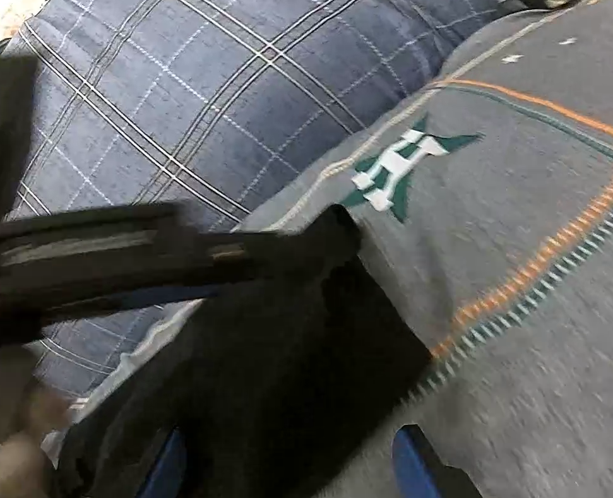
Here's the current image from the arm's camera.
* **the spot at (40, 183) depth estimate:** 399 mm.
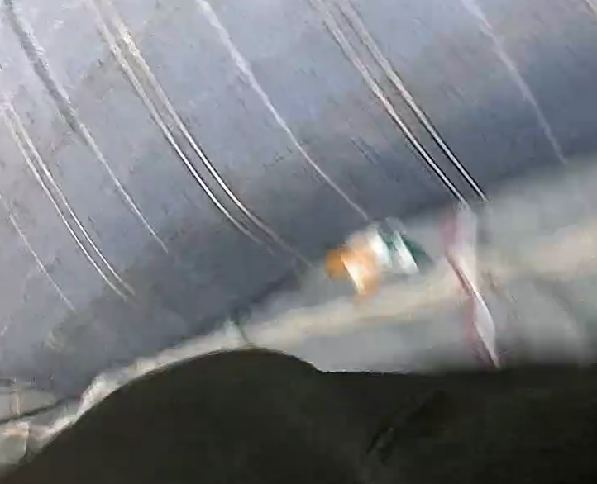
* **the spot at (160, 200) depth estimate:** 435 mm.
